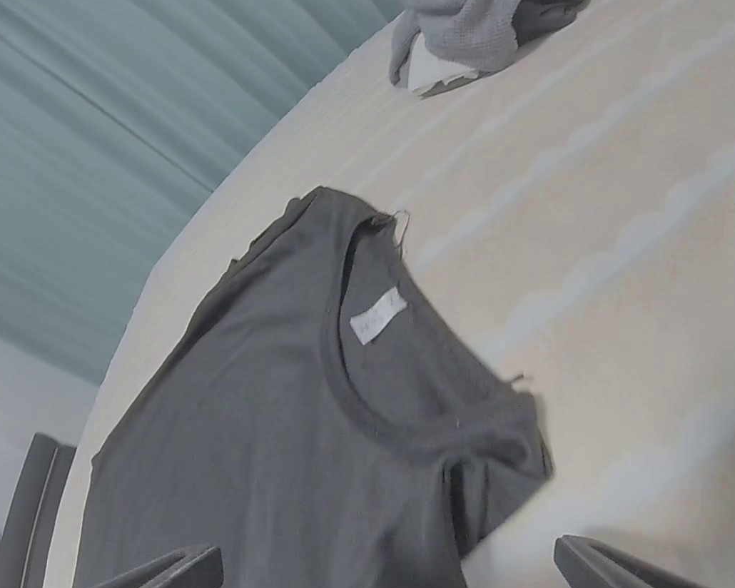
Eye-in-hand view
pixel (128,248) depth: 162.4 cm.
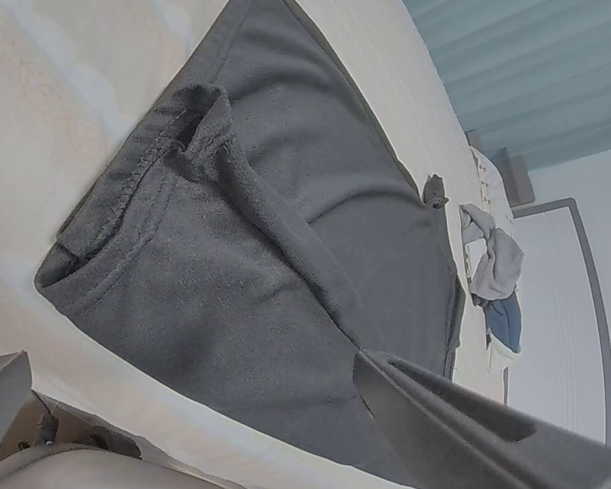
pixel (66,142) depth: 10.9 cm.
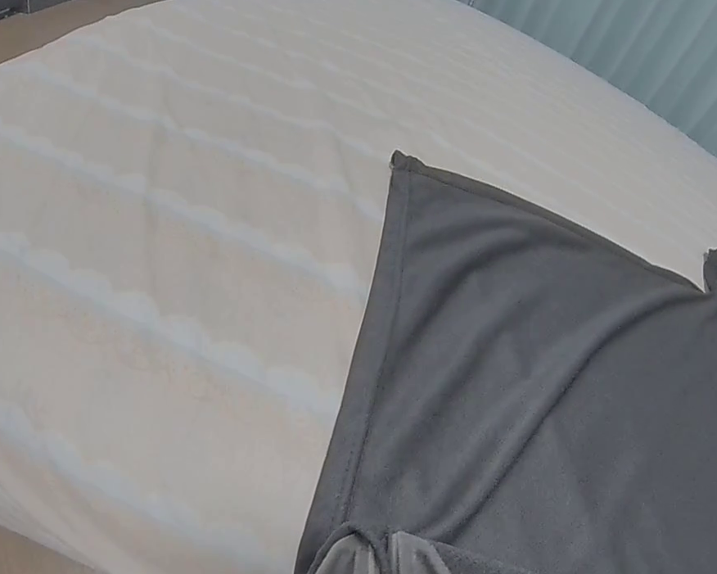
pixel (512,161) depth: 43.6 cm.
